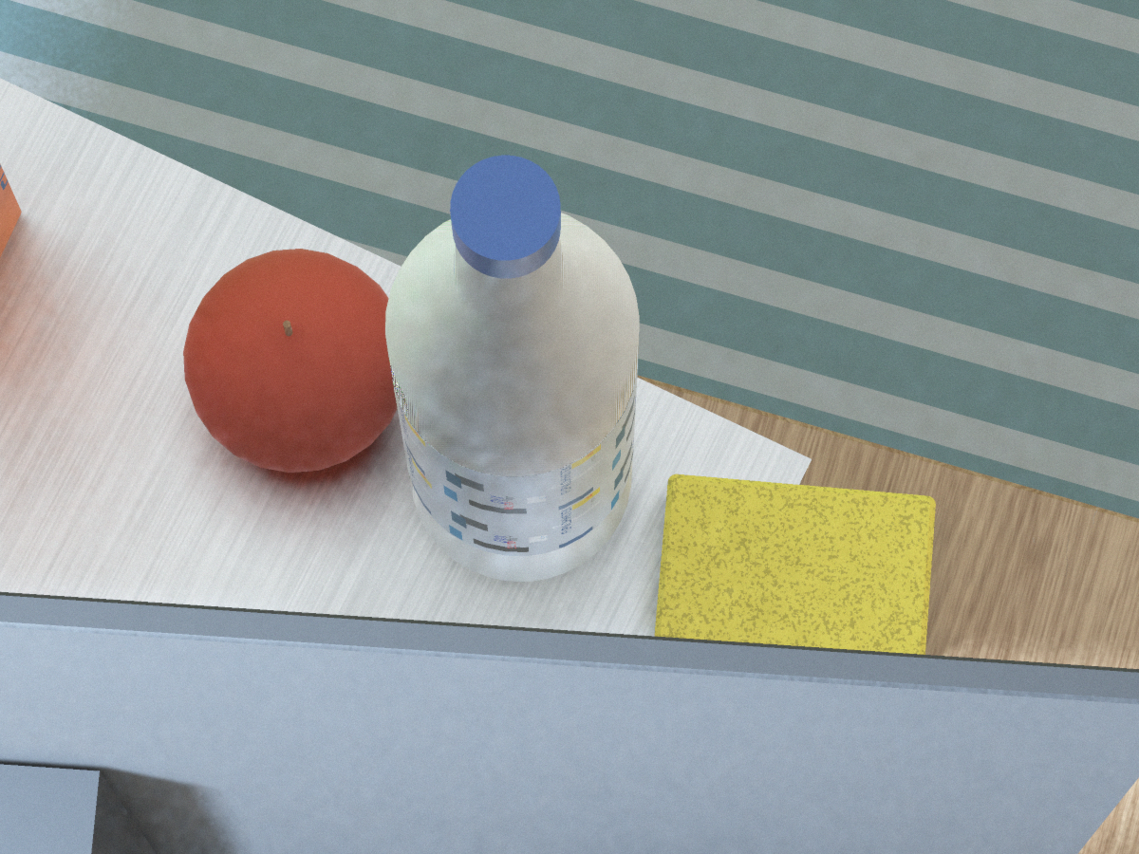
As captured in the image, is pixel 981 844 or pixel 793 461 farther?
pixel 793 461

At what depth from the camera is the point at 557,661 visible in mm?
900

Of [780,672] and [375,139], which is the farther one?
[375,139]

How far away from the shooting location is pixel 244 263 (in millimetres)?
1353

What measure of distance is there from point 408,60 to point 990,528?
1.062 metres

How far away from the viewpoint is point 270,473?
1.387 m

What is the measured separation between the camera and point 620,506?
1358 millimetres

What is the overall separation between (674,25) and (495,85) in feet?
0.367

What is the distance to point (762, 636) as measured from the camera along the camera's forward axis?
1347 mm

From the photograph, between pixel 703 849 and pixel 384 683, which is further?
pixel 703 849

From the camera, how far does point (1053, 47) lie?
238.7 cm

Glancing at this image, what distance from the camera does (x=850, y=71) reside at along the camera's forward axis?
238.4 cm

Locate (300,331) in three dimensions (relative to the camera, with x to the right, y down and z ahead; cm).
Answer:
(-8.8, -3.1, 132.8)

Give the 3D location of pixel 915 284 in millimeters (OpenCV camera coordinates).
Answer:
(201, -83, 2351)

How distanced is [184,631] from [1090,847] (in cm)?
53.2

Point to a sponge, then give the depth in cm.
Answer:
(794, 565), 135.3 cm

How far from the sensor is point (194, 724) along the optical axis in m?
1.007

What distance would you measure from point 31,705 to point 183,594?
38.0 centimetres
